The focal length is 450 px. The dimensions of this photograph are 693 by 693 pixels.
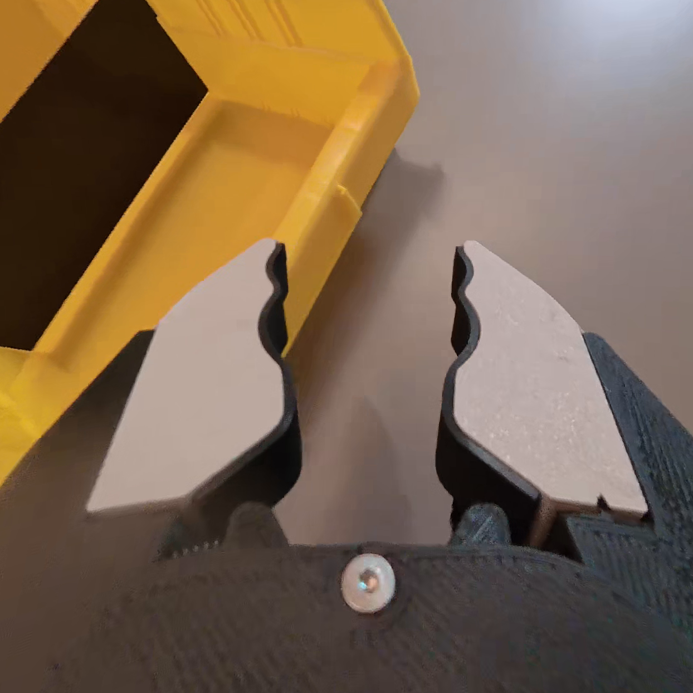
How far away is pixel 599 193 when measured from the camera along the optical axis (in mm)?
177

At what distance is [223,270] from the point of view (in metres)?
0.110

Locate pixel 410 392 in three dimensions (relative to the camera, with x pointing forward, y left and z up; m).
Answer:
(0.190, -0.027, -0.017)

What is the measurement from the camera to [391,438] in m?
0.189

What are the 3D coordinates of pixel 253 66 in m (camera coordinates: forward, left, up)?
(0.218, 0.049, 0.148)

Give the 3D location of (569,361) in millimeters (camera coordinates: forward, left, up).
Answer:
(84, -42, -2)

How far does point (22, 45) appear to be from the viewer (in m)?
0.284

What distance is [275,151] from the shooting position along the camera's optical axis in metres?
0.242

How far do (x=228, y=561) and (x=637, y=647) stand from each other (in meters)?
0.044

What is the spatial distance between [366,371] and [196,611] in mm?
148

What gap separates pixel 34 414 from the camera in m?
0.204

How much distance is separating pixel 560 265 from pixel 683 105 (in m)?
0.090

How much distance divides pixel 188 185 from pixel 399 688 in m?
0.266

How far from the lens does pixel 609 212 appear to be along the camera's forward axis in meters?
0.174

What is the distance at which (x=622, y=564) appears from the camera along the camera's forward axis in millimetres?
59

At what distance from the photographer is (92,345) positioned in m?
0.255
